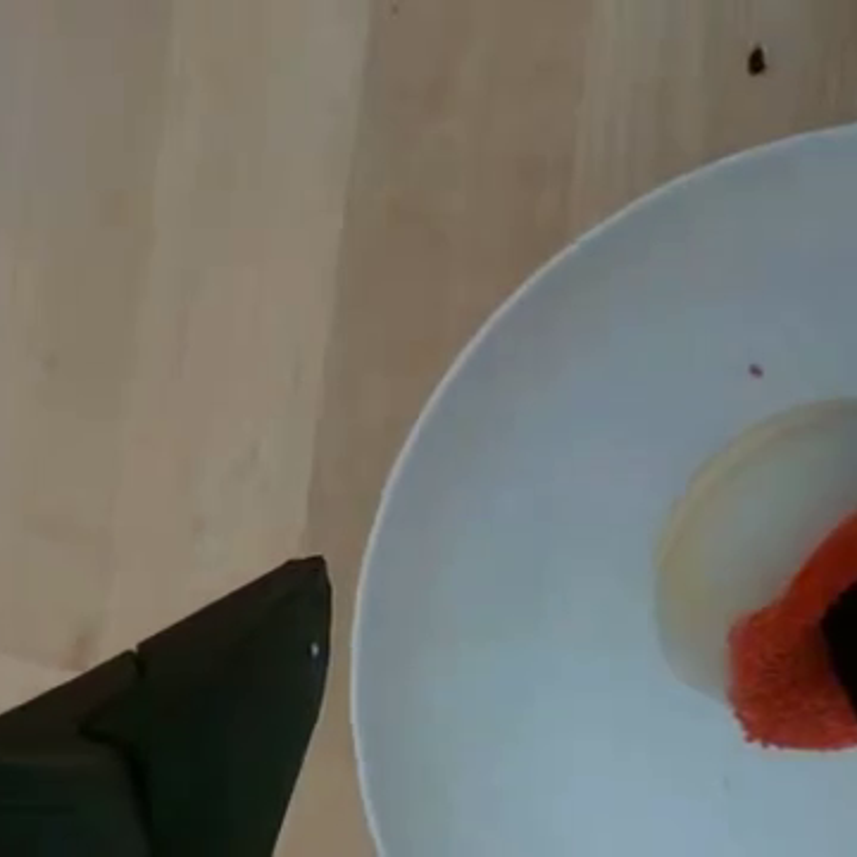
**Question:** gripper to the white plate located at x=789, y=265: go left or go right?
**Answer:** right

**Question:** how far up or down should you move the gripper, in its own frame, to line up on the white plate? Roughly is fine. Spell it out.
**Answer:** four centimetres up

